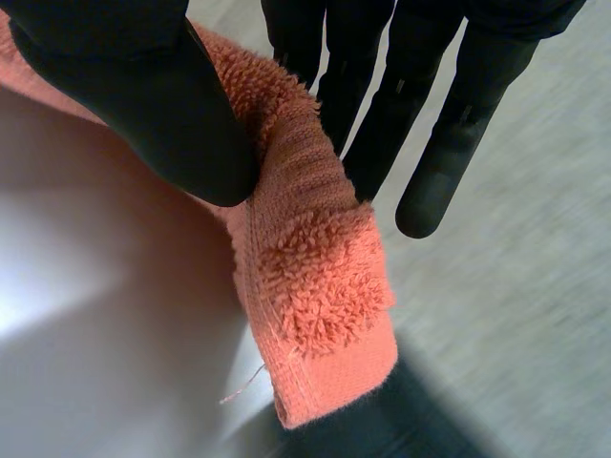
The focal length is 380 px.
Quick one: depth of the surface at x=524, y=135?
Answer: 46.8 cm from the camera.
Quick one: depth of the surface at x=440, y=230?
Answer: 51.9 cm from the camera.
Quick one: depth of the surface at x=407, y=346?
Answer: 56.4 cm from the camera.
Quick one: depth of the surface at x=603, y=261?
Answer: 46.9 cm from the camera.
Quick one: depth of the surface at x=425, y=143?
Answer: 50.2 cm from the camera.
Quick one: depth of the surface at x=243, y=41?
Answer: 54.6 cm from the camera.
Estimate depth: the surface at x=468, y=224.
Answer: Around 50.7 cm.
